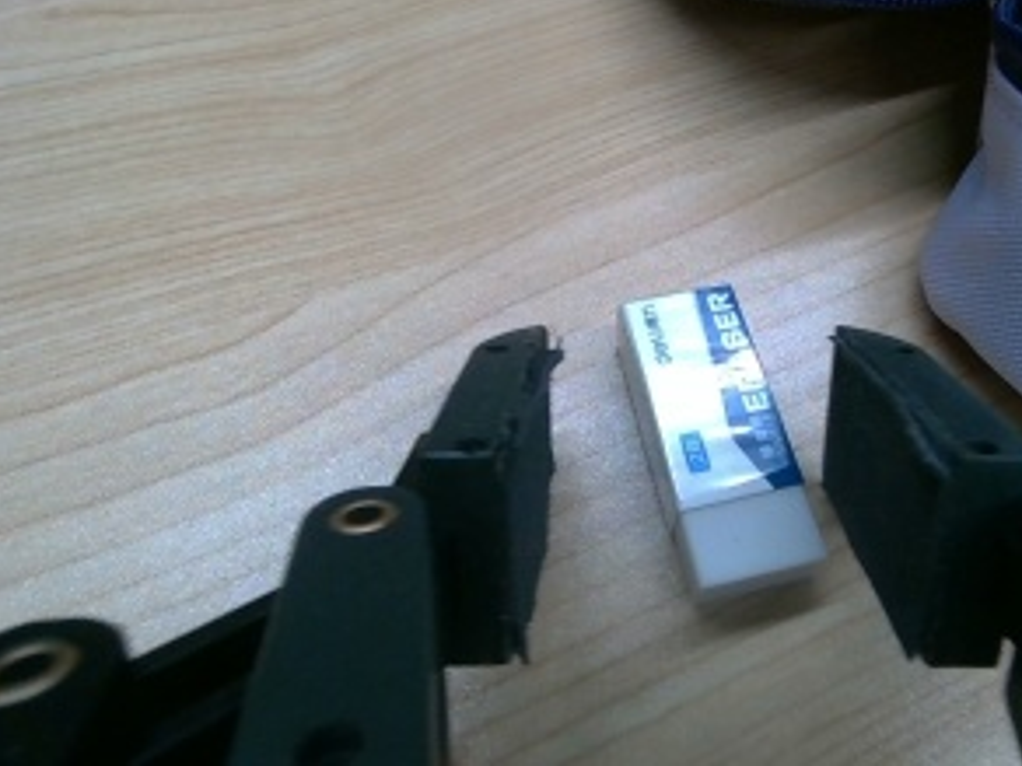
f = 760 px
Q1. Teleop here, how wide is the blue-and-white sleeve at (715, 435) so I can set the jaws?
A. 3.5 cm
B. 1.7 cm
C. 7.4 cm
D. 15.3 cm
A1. B

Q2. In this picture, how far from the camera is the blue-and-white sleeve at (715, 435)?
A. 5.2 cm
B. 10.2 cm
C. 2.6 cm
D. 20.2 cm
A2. B

